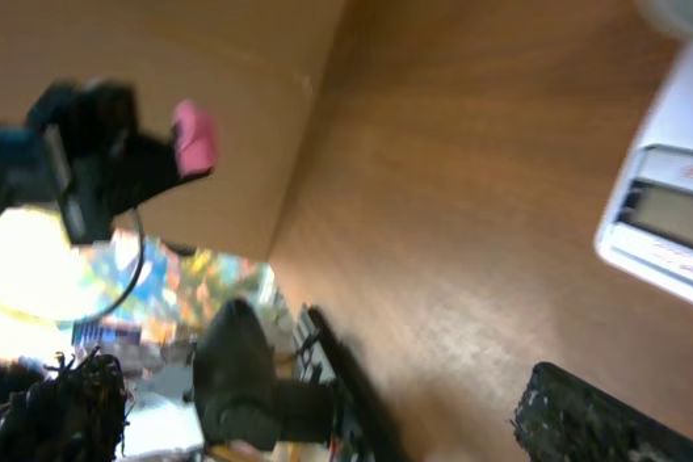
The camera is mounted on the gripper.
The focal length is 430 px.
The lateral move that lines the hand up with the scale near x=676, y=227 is 16 cm right.
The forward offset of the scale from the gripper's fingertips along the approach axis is 11 cm.
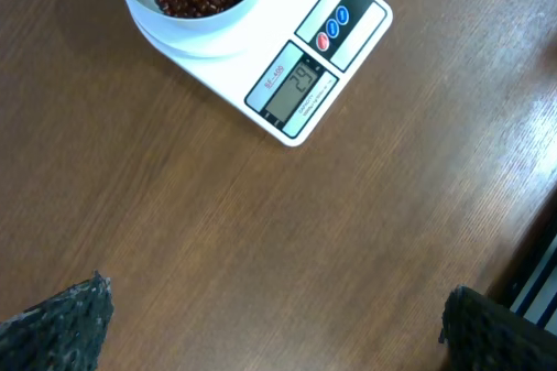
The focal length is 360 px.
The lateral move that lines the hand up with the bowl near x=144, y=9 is 10 cm left.
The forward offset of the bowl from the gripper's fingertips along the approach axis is 20 cm.
